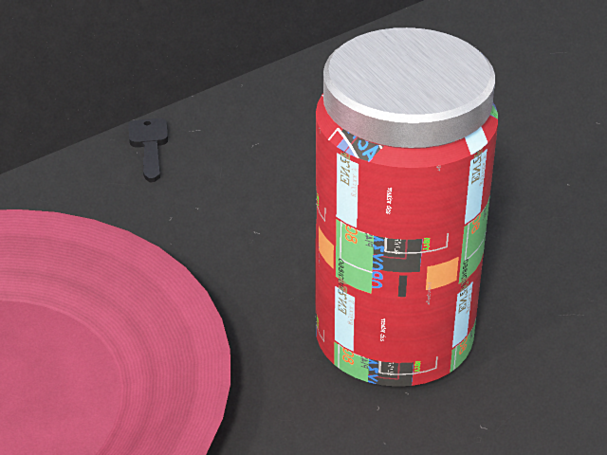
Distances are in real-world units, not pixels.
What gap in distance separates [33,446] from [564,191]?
29.7 cm

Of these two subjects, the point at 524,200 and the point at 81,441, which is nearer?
the point at 81,441

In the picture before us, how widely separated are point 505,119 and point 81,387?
0.947ft

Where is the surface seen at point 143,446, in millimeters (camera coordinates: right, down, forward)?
(-63, 87, 505)

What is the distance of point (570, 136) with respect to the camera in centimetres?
68.6

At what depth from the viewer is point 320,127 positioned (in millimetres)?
483

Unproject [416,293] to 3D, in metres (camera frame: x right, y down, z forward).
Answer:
(0.045, 0.026, 0.503)

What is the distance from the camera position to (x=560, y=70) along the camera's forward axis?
0.737m

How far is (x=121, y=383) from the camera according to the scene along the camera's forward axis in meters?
0.541

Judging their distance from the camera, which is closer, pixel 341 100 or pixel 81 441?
pixel 341 100

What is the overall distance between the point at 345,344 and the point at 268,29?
0.732m

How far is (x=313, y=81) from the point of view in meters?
0.728

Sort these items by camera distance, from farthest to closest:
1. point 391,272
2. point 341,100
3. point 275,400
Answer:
1. point 275,400
2. point 391,272
3. point 341,100

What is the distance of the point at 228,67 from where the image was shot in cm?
121.4

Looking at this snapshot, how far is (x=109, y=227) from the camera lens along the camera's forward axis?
23.51 inches

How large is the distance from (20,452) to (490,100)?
0.233 metres

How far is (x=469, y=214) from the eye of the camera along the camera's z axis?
0.489 meters

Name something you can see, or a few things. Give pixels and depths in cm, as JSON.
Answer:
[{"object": "key", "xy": [150, 140], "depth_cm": 67.8}]
